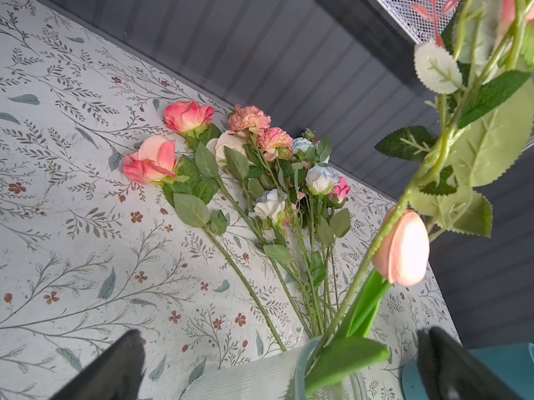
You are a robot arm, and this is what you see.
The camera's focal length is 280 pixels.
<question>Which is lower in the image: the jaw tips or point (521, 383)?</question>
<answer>Point (521, 383) is lower in the image.</answer>
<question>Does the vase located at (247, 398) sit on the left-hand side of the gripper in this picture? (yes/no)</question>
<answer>Yes.</answer>
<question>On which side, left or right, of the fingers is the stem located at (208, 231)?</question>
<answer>Going by the photo, left.</answer>
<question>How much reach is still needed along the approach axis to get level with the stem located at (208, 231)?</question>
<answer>Estimated 0.298 meters.</answer>
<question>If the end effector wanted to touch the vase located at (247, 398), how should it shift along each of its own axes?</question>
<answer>Move 0.028 meters left, 0.169 meters down and 0.075 meters forward.</answer>
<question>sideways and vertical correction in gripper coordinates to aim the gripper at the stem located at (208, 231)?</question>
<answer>To line the gripper up with the stem located at (208, 231) in its own frame, it should move 0.110 meters left and 0.171 meters down.</answer>
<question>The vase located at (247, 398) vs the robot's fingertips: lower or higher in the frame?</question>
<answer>The vase located at (247, 398) is lower in the frame.</answer>
